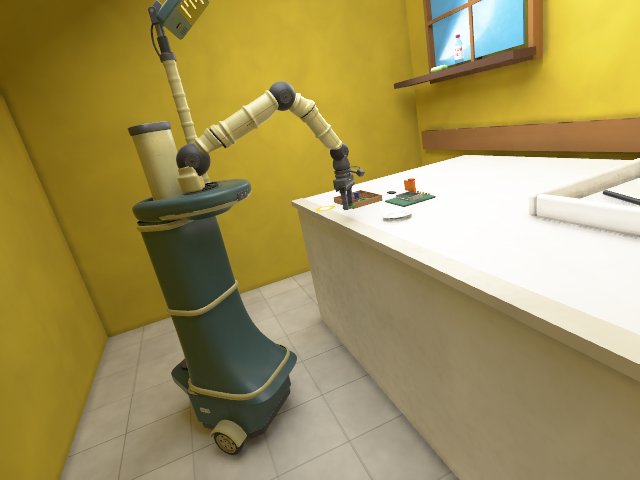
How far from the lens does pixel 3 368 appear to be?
1.416 meters

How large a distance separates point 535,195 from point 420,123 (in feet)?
7.136

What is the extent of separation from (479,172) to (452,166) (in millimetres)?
301

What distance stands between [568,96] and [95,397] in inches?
120.36

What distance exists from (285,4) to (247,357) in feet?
7.980

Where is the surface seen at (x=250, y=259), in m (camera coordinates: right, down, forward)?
(-0.562, 0.158, 2.966)

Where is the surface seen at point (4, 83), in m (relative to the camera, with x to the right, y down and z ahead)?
(-1.864, -0.925, 2.169)

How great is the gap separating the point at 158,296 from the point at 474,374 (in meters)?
2.429

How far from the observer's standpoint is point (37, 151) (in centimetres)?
230.1

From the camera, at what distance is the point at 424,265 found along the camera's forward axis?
1.009 metres

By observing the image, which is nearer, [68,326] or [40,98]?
[68,326]

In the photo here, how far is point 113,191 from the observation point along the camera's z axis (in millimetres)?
2503

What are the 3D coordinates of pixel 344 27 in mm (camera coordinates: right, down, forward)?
(187, -1626, 2808)

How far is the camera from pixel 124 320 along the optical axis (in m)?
2.724

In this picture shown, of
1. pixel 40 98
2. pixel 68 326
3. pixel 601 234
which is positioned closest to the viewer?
pixel 601 234

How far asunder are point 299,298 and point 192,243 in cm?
146.2

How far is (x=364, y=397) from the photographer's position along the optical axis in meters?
1.671

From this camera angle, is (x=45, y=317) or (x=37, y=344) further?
(x=45, y=317)

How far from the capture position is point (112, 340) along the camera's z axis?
2660mm

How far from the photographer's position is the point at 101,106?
93.18 inches

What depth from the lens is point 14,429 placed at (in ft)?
4.498

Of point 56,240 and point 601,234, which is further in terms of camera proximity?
point 56,240

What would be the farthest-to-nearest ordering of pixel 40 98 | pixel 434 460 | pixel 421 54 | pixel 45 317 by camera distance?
pixel 421 54 > pixel 40 98 > pixel 45 317 > pixel 434 460
